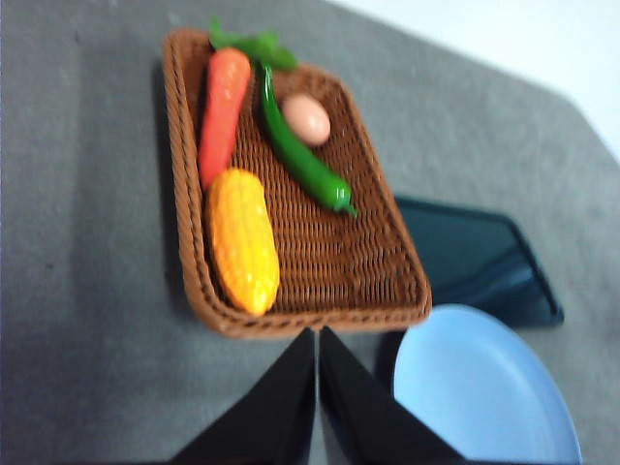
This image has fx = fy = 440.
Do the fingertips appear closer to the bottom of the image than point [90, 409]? No.
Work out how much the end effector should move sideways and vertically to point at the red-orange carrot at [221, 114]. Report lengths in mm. left 83 and up 34
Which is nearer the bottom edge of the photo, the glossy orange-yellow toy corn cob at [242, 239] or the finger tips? The finger tips.
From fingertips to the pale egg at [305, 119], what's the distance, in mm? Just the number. 351
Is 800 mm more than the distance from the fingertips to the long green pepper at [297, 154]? Yes.
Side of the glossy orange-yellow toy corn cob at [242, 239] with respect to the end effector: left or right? left
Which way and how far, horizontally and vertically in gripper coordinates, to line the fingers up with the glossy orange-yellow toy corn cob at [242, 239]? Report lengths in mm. left 51 and down 35
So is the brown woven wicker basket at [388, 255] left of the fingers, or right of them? right
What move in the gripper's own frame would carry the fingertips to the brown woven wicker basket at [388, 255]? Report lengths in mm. right 62, down 84 and forward 253
